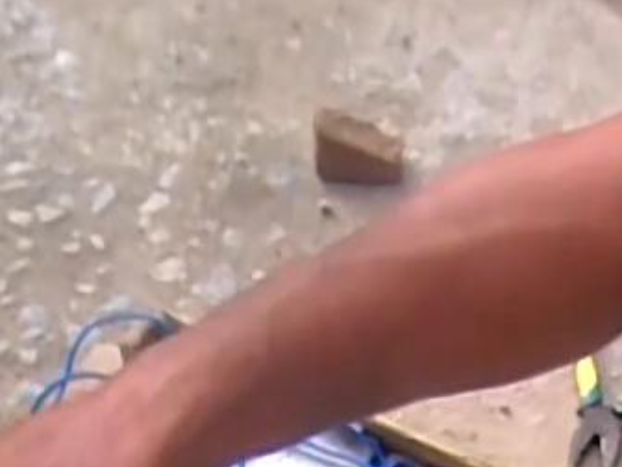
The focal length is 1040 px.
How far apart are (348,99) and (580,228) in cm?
76.2

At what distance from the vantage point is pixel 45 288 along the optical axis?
93.7cm

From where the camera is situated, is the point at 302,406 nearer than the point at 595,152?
Yes

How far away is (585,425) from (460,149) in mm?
364

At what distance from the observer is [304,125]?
1.111 m

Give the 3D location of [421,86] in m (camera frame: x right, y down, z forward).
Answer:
(0.120, -0.159, 1.136)

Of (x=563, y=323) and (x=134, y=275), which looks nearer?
(x=563, y=323)

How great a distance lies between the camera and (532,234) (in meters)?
0.371

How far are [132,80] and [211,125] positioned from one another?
0.142 meters

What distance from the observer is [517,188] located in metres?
0.377

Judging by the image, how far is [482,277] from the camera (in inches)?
14.35

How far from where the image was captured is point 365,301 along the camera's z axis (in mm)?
353

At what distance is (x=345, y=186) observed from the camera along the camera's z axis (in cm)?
103.4

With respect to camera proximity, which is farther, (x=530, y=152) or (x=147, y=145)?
(x=147, y=145)

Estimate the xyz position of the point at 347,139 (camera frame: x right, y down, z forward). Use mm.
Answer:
(35, -90, 1018)

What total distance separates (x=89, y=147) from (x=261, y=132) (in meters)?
0.177

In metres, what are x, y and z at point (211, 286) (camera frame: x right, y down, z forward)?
(-0.088, 0.048, 0.937)

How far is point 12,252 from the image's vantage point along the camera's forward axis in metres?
0.974

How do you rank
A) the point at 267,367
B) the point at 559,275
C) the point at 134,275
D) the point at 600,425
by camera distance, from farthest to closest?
the point at 134,275 > the point at 600,425 > the point at 559,275 > the point at 267,367

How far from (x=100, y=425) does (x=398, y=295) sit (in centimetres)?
11.1

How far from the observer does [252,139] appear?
3.622 feet

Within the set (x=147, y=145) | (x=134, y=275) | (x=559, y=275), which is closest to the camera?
(x=559, y=275)

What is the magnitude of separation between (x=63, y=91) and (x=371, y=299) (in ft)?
2.855
